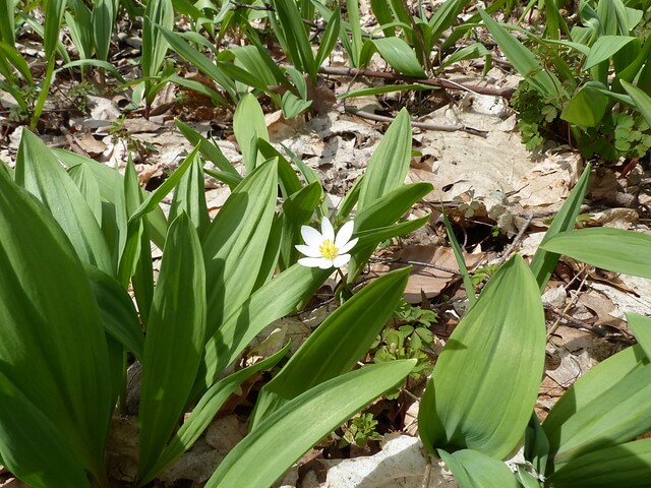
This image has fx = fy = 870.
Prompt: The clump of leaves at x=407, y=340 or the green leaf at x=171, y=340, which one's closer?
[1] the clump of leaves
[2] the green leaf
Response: 2

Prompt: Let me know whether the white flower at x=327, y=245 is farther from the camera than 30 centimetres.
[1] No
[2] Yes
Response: 2

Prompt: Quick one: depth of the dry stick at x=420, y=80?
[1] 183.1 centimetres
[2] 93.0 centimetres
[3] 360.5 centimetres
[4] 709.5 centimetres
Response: 2

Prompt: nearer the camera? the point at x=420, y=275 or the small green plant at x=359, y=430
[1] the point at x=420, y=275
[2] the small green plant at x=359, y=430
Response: 2

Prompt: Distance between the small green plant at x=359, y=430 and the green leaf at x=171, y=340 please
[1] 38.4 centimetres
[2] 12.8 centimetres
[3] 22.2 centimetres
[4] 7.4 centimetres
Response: 2

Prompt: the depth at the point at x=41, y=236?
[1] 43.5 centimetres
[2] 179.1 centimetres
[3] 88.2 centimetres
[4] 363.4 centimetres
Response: 1

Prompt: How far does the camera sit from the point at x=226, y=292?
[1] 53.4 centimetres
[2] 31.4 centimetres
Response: 1

